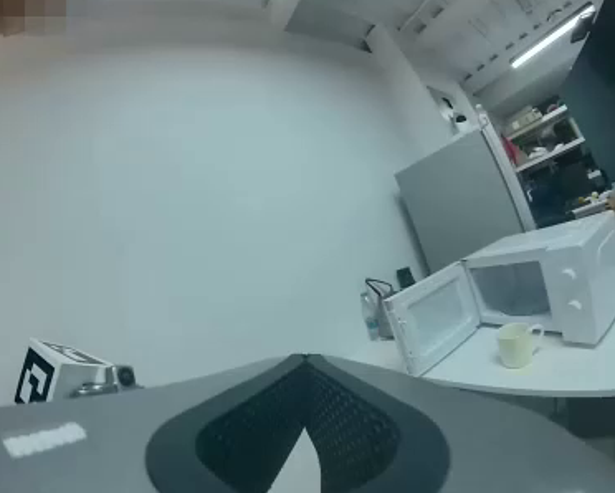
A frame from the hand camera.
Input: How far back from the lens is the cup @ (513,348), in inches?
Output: about 19.3in
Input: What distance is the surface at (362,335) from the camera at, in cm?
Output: about 111.3cm
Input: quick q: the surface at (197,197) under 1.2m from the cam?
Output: yes
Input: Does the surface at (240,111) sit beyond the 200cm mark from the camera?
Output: no
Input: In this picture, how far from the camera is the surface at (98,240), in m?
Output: about 0.742m
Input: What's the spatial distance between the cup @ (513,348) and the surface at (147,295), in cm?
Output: about 110.0cm
